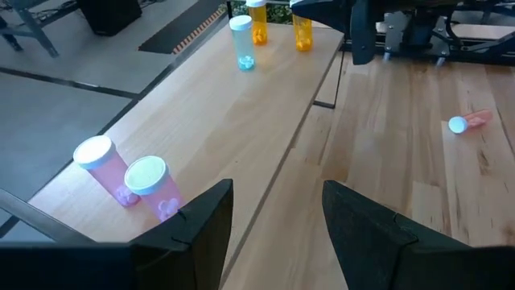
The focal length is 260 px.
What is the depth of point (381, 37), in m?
0.626
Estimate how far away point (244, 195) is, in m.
0.216
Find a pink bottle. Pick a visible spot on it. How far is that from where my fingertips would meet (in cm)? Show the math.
Where the fingertips would meet: at (283, 192), depth ≈ 11.0 cm
Pink bottle: at (97, 157), depth ≈ 17.7 cm
Forward = object depth - fingertip depth = 17.7 - 11.0 = 6.7 cm
Right of the fingertips ≈ -12.0 cm
Down from the fingertips ≈ -1.2 cm
Distance = sqrt(forward^2 + right^2 + down^2) = sqrt(6.7^2 + (-12.0)^2 + (-1.2)^2) = 13.8 cm
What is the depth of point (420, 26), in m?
0.545
